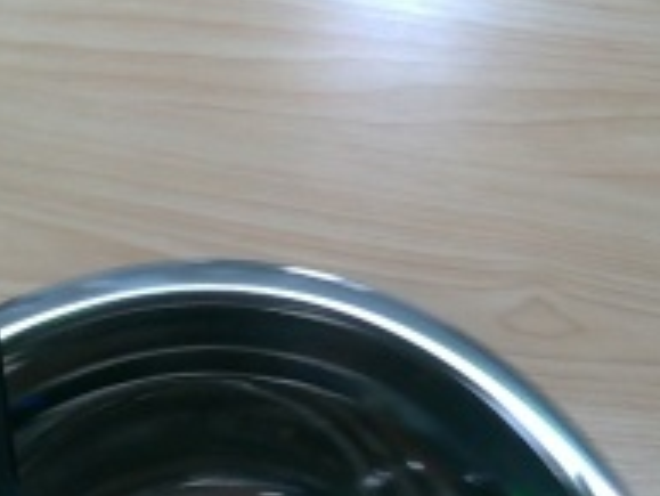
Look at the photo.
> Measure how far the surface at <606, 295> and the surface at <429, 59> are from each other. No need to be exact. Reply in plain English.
My estimate is 9 centimeters.
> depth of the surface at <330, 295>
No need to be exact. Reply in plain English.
Approximately 12 centimeters.
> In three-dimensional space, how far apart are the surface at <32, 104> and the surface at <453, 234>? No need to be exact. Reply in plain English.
~12 centimeters
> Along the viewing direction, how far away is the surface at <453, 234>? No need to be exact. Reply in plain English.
Somewhere near 20 centimeters.
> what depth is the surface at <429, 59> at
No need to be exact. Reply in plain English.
That's 23 centimeters.
